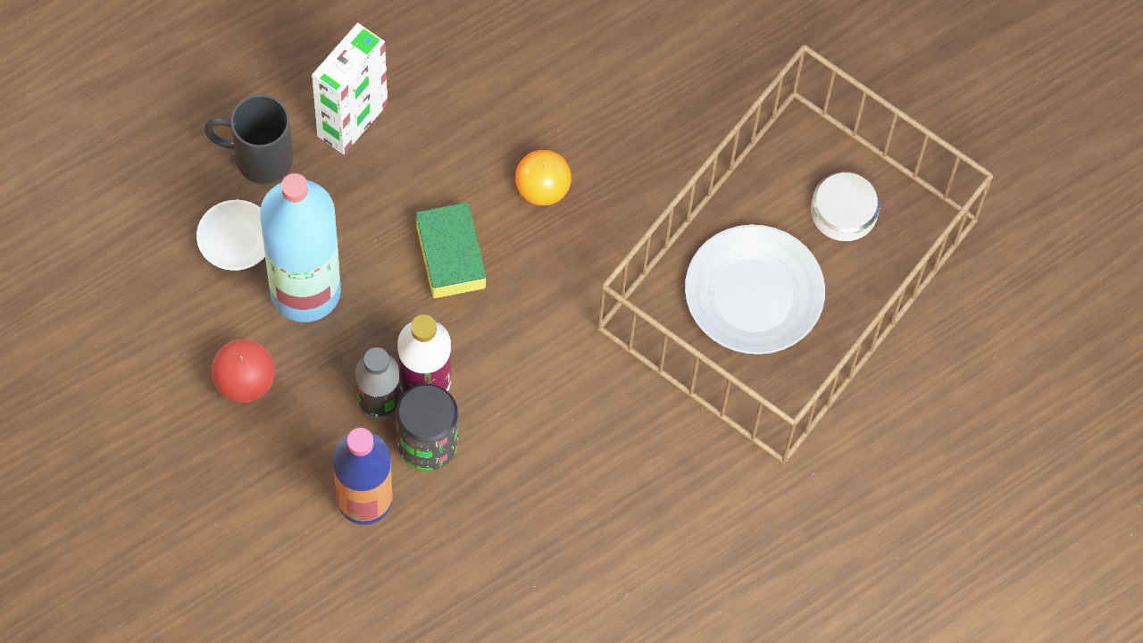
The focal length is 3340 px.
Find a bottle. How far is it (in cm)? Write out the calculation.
Pixel: (301, 249)
Endpoints: (265, 251), (337, 244)
Size in the image = sqrt((337 - 265)^2 + (251 - 244)^2) = 72 px
Actual size: about 8.6 cm
Distance = focal length * actual size / size in the image = 3340 * 8.6 / 72 = 398.9 cm
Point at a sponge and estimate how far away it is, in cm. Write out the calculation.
Pixel: (450, 250)
Endpoints: (441, 207), (460, 292)
Size in the image = sqrt((460 - 441)^2 + (292 - 207)^2) = 87 px
Actual size: about 11.1 cm
Distance = focal length * actual size / size in the image = 3340 * 11.1 / 87 = 426.1 cm
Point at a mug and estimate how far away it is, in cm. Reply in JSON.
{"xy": [258, 138], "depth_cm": 421.9}
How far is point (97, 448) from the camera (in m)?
4.059
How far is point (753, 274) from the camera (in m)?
4.170
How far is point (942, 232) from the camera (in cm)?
405.4
